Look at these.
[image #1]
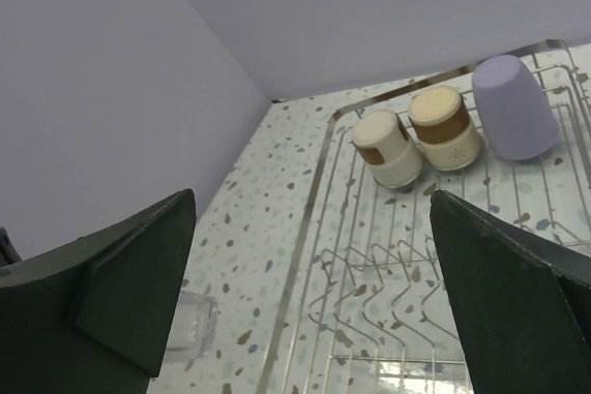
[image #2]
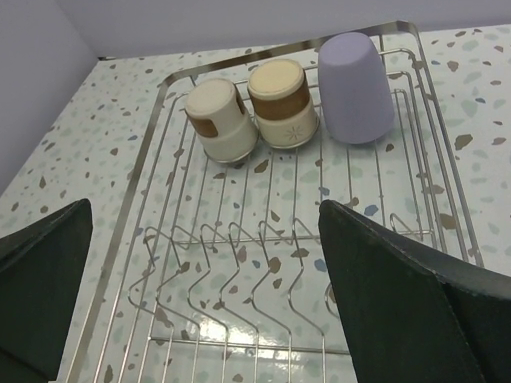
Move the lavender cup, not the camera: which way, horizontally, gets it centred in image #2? left
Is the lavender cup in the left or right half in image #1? right
